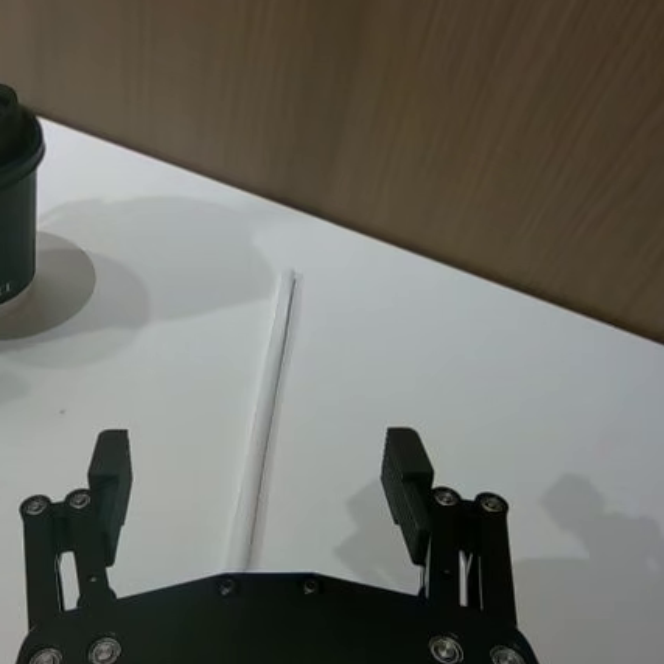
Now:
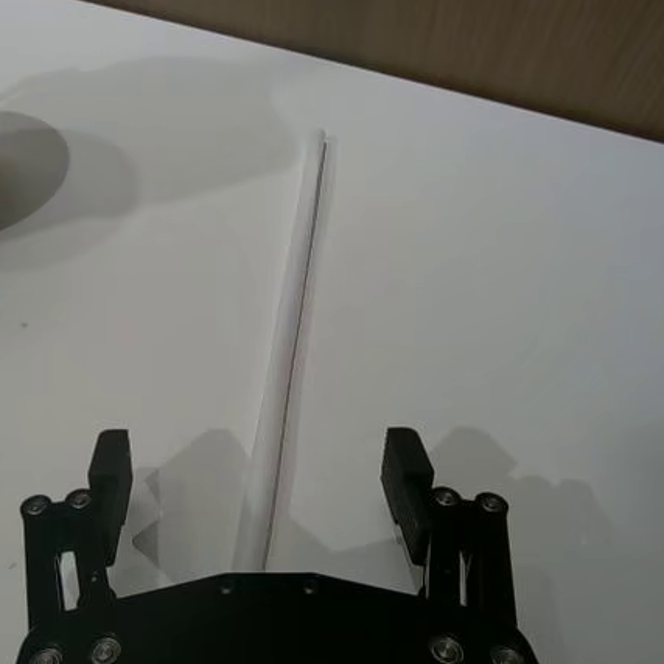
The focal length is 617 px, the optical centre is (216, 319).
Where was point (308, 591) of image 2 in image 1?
on the gripper
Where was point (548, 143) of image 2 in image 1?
[461, 293]
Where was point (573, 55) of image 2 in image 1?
[480, 230]
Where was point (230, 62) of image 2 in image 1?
[223, 205]
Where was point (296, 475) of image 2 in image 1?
[265, 536]
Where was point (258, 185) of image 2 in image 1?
[243, 310]
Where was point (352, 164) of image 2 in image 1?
[314, 298]
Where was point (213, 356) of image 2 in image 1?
[207, 444]
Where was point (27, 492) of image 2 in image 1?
hidden
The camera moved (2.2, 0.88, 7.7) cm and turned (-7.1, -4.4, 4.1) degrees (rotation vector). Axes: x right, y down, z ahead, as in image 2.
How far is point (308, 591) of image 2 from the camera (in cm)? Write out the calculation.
In image 1: it moves with the camera, so can't triangulate
Depth ~ 11.3 cm
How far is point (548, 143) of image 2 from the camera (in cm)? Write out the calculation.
In image 1: (461, 293)
Lens distortion: small
Corrected for the turn = (461, 293) rotated by (7.1, 4.4, -4.1) degrees = (516, 193)
Parallax in y = 193 - 143 = 50 px
Pixels from centre = 193 - 319 = -126 px
Depth = (focal length * move down - pixels from centre * move ahead) / parallax = (617 * 0.88 - (-126) * 7.7) / 50 = (542.96 - (-970.2)) / 50 = 1513.16 / 50 = 30.3 cm
